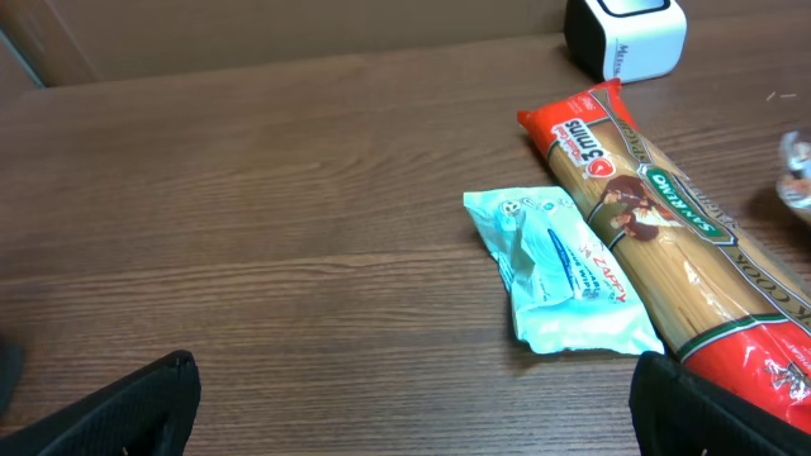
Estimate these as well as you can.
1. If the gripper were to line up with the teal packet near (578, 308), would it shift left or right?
Confirmed: right.
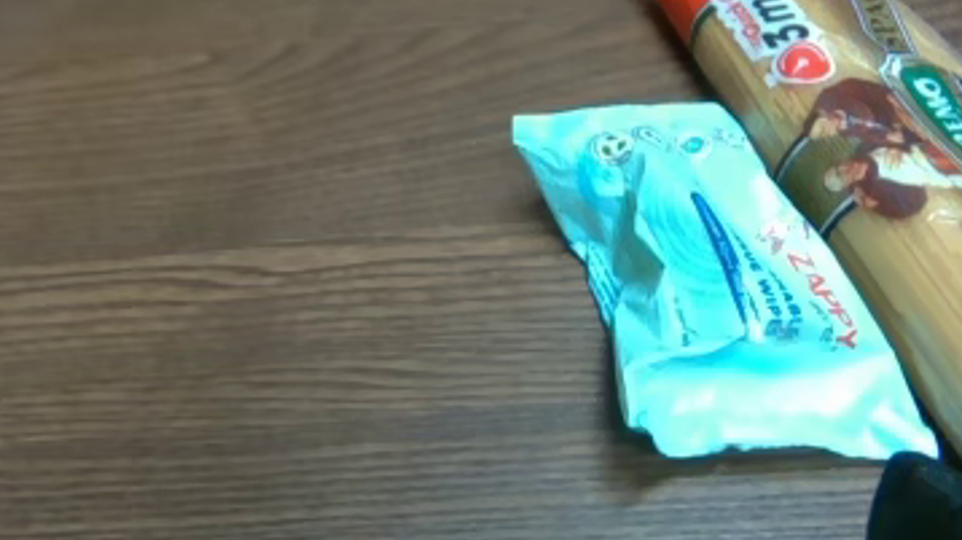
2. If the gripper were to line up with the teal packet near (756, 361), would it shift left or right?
Confirmed: right.
